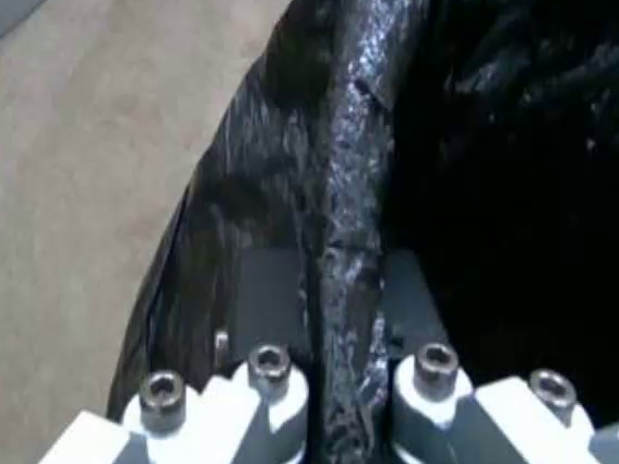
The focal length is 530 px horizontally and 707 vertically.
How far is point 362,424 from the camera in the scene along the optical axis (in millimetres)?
91

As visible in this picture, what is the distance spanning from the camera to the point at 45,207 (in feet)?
1.945

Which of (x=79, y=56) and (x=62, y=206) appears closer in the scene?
(x=62, y=206)

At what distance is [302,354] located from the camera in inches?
3.81

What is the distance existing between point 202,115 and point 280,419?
0.709 metres

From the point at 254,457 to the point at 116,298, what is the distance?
1.681 ft

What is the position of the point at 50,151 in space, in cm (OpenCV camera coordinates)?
(-32.3, -7.6, 64.4)

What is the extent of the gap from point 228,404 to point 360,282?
0.030m

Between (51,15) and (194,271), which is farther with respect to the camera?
(51,15)

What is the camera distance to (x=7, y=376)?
0.474 metres

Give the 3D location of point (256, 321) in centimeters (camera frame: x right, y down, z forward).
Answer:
(-1.0, 1.3, 10.0)

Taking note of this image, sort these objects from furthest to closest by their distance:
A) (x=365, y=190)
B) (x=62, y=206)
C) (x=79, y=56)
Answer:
(x=79, y=56) > (x=62, y=206) > (x=365, y=190)

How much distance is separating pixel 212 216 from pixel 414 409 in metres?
0.070

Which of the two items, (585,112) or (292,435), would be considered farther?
(585,112)

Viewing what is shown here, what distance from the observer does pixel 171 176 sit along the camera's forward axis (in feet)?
2.226

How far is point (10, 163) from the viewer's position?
24.20 inches

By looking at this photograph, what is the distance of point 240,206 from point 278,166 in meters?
0.013

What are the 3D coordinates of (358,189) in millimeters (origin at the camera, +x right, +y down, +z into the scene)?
(9, -6, 104)

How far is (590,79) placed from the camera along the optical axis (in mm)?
176

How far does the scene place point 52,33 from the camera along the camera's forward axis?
2.546ft

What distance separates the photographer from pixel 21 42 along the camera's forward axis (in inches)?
29.25

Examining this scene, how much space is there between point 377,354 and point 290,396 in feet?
0.055

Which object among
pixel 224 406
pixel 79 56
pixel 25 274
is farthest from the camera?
pixel 79 56
